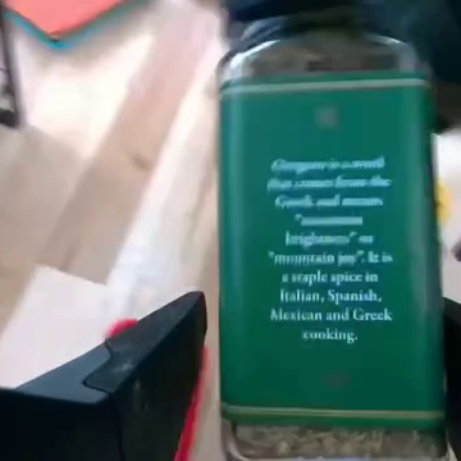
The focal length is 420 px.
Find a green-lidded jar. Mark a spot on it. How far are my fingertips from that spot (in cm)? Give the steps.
Where the fingertips would meet: pixel (301, 306), depth ≈ 11.0 cm
Green-lidded jar: pixel (332, 370), depth ≈ 7.6 cm
Forward = object depth − fingertip depth = 7.6 − 11.0 = -3.4 cm
Right of the fingertips ≈ 0.3 cm
Down from the fingertips ≈ 0.6 cm
Distance = √(forward² + right² + down²) = √((-3.4)² + 0.3² + 0.6²) = 3.5 cm
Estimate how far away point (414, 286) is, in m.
0.076
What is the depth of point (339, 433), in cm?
7.5
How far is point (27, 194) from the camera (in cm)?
27.3
